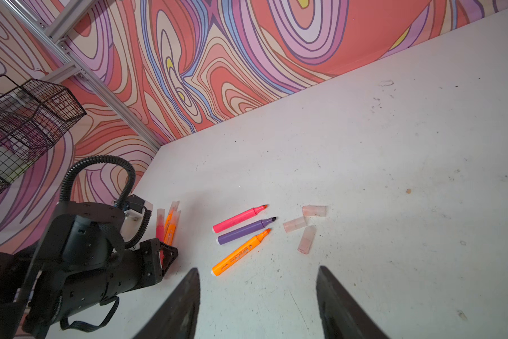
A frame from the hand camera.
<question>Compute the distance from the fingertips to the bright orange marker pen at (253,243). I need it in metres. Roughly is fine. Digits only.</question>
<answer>0.24</answer>
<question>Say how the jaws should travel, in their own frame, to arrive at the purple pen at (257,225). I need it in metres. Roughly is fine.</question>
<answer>0.01 to the right, 0.15 down and 0.20 forward</answer>
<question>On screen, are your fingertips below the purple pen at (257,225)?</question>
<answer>yes</answer>
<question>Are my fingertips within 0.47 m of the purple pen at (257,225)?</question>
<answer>yes</answer>
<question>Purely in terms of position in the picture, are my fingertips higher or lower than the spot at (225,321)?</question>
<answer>higher</answer>
